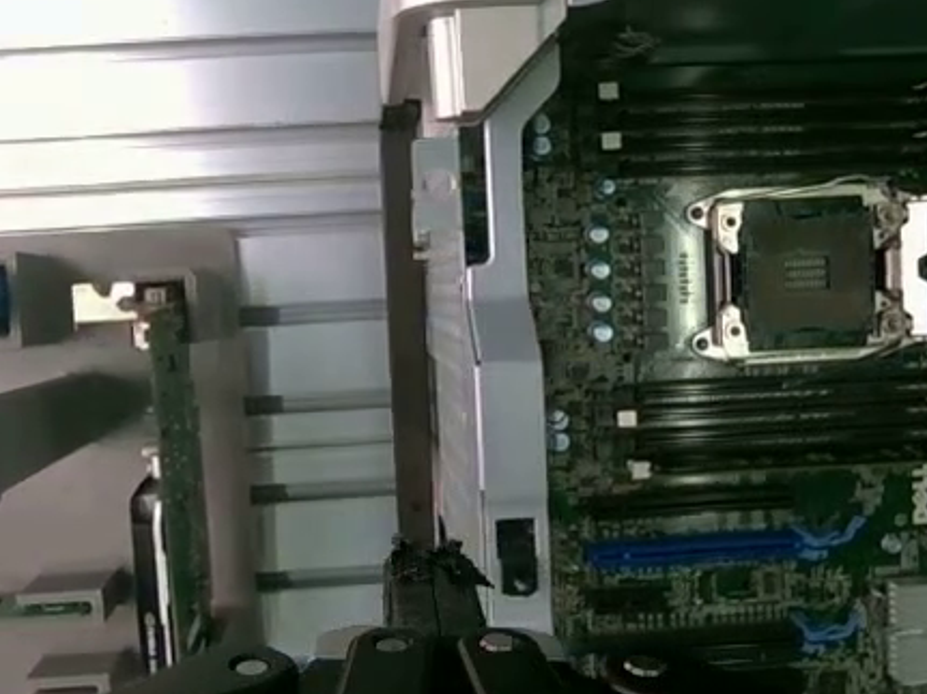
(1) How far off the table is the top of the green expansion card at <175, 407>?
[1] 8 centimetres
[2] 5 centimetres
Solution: 1
